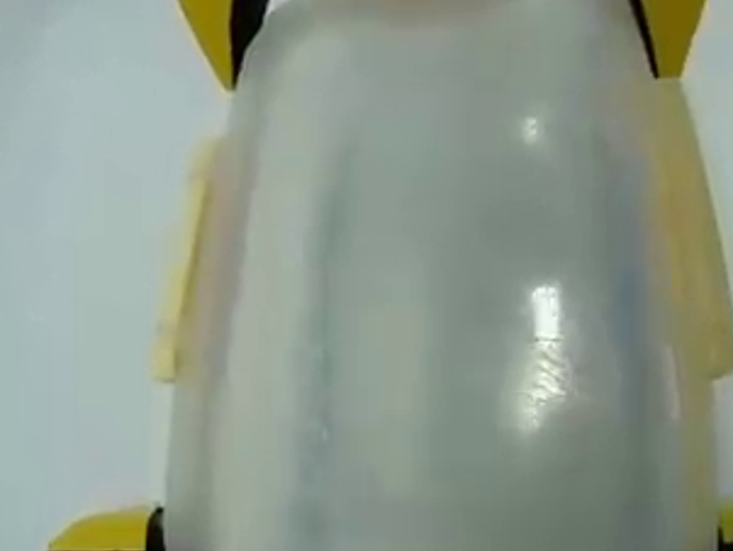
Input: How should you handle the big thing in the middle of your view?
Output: Grip it gently and evenly from both sides, since its smooth, shiny surface could slip.
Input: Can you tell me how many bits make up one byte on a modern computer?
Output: Eight bits
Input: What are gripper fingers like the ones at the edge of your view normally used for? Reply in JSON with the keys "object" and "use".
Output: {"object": "gripper fingers", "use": "grasping and holding things"}
Input: Say the depth of pixel (512,32). Report lengths in meters. Just the number.
Output: 0.151
Input: Estimate how far from the lens the white table at pixel (6,318) is. Report lengths in meters. Just the number.
Output: 0.261
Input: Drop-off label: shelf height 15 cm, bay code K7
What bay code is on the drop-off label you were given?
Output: The bay code on the label is K7.
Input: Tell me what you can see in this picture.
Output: A large, shiny, cloudy-looking rounded object fills most of the view against a pale, plain background, with yellow and black parts at the edges.
Input: What's the camera depth reading for pixel (103,191) in meters? Just the number.
Output: 0.258
Input: Estimate how far from the lens pixel (120,206) is. Report lengths in meters. Just the number.
Output: 0.247
